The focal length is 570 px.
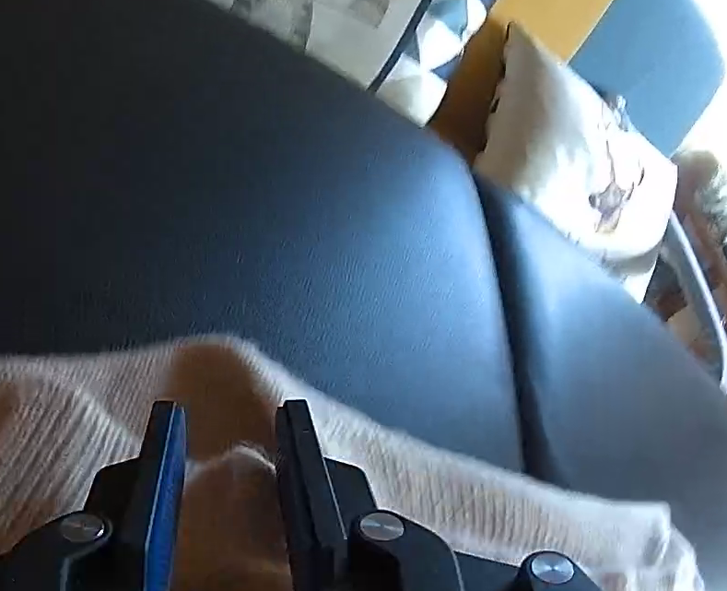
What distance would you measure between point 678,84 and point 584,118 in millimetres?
361

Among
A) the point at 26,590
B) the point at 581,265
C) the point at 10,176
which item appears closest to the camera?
the point at 26,590

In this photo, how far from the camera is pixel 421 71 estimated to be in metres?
0.75

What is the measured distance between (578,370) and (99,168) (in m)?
0.33

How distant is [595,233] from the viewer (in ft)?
2.98

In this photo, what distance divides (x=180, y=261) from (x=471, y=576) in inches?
6.60

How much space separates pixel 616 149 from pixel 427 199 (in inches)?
27.25

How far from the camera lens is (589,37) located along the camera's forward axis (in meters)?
0.88

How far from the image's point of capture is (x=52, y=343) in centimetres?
15.9

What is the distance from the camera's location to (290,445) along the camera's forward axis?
0.10 metres

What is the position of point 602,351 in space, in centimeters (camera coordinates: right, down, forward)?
(19.3, 4.5, 42.8)

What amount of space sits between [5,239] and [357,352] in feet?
0.49

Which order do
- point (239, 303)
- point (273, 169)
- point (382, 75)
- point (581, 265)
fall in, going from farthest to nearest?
point (382, 75), point (581, 265), point (273, 169), point (239, 303)

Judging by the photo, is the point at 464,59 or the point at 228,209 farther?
the point at 464,59

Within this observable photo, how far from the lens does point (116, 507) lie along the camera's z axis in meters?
0.08

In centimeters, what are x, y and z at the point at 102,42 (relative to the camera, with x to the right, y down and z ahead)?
(-12.8, -13.1, 24.9)

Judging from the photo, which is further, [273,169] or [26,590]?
[273,169]

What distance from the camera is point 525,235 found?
1.409ft

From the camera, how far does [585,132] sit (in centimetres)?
84.4

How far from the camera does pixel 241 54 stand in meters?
0.32

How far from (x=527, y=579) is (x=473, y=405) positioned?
21.0cm

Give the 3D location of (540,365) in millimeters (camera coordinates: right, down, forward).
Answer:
(113, 43, 347)

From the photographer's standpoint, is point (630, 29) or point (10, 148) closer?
point (10, 148)
